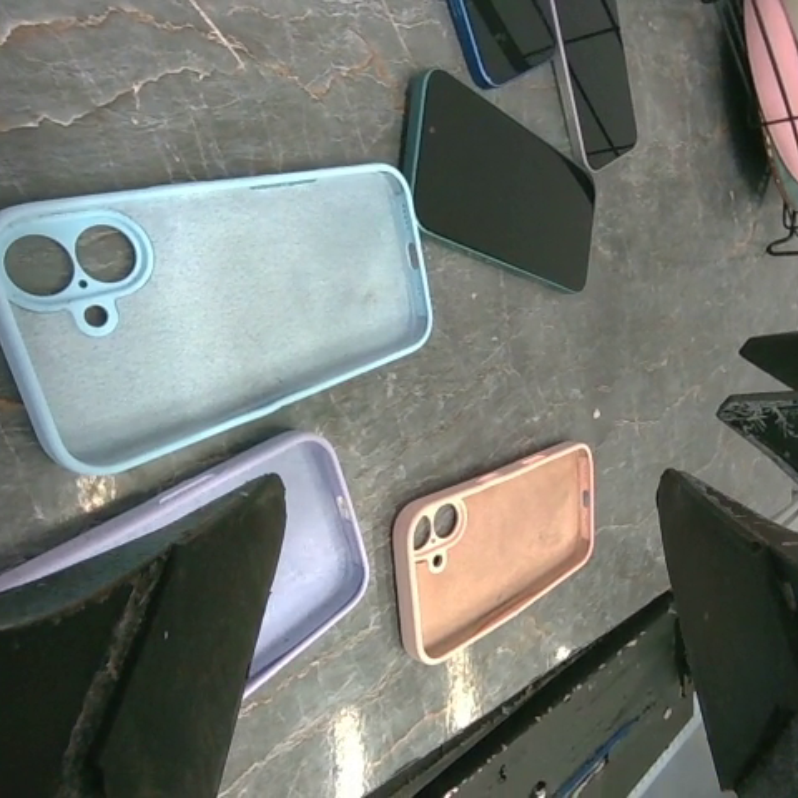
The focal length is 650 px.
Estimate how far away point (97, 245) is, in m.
0.188
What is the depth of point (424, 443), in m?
0.295
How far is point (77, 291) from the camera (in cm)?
18.4
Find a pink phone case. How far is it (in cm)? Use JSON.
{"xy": [472, 572], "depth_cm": 32.2}
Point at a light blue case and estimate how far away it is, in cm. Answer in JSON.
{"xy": [276, 286], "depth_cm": 23.2}
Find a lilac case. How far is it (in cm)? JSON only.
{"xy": [321, 574], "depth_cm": 25.1}
